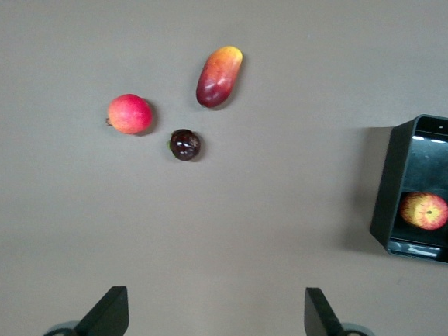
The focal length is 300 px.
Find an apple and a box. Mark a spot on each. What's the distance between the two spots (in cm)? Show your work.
Apple: pixel (425, 211), depth ~ 53.7 cm
Box: pixel (386, 195), depth ~ 55.9 cm
Difference in the image plane ~ 6.6 cm
Depth difference = 55.9 - 53.7 = 2.2 cm
Distance = sqrt(difference in the image plane**2 + depth difference**2) = sqrt(6.6**2 + 2.2**2) = 7.0 cm
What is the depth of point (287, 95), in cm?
59.4
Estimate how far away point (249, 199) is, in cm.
62.2
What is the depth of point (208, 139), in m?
0.613
